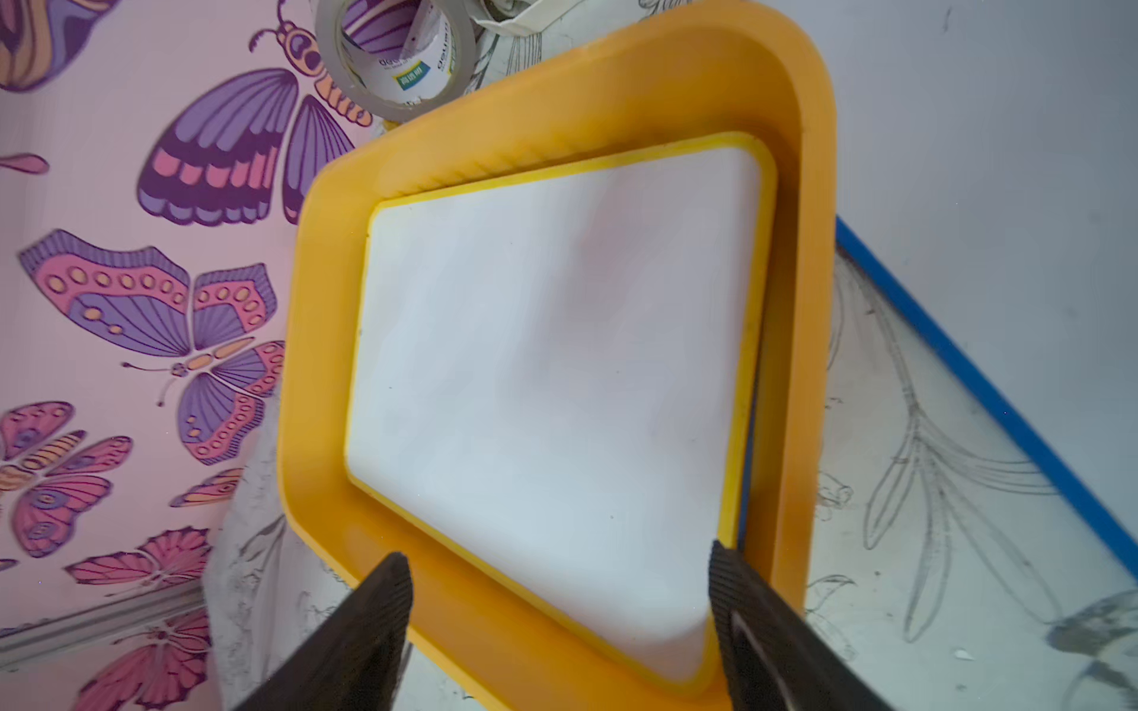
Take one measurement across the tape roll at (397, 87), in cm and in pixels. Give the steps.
Physical size ≈ 10.0 cm
Opposite edges: (323, 61), (474, 61)
Size in pixels = 474 − 323 = 151 px
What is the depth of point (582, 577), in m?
0.19
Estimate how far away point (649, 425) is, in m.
0.18
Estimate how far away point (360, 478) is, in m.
0.32
